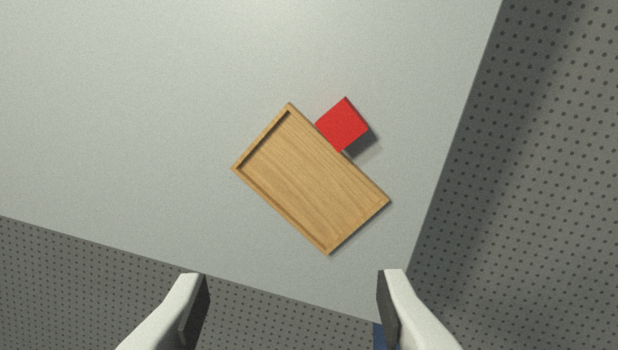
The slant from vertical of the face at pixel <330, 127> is 90°.
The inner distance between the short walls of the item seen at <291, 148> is 15.4 centimetres.
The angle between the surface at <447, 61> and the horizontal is 0°.
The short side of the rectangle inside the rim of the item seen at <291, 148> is 9.9 centimetres.
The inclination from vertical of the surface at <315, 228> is 90°.
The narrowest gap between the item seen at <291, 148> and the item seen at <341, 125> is 0.4 centimetres.
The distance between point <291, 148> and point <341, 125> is 8.0 centimetres.
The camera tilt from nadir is 19°.
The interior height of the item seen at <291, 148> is 1.0 centimetres.
